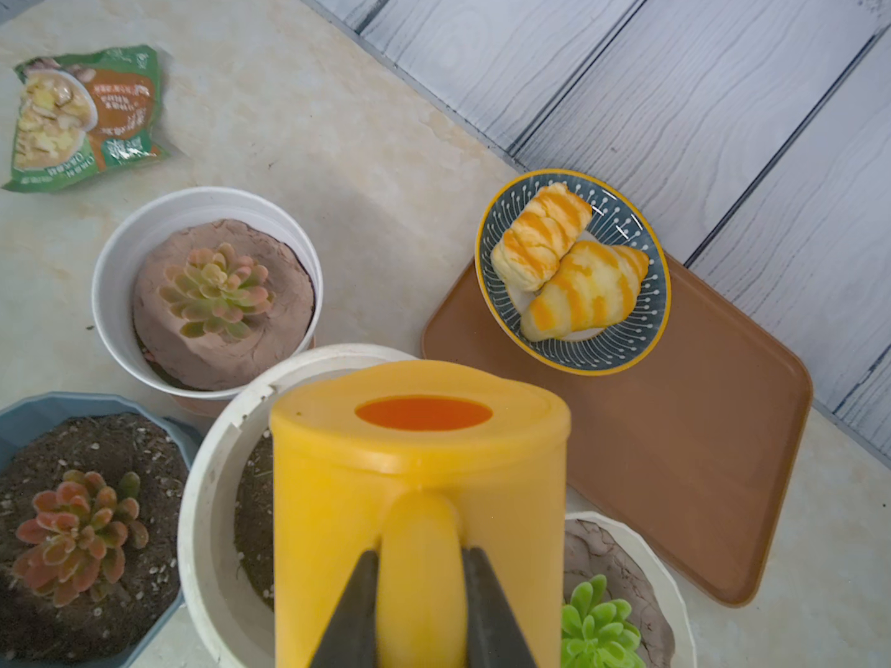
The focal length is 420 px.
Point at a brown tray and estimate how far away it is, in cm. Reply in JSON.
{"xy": [689, 425], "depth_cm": 39.3}
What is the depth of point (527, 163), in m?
0.435
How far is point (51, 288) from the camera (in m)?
0.380
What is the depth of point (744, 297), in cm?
41.5
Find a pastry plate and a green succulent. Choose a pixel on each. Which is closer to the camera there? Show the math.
Pastry plate: at (619, 345), depth ≈ 36.9 cm
Green succulent: at (213, 293), depth ≈ 28.6 cm
Compare the depths: 28.6 < 36.9
Closer: green succulent
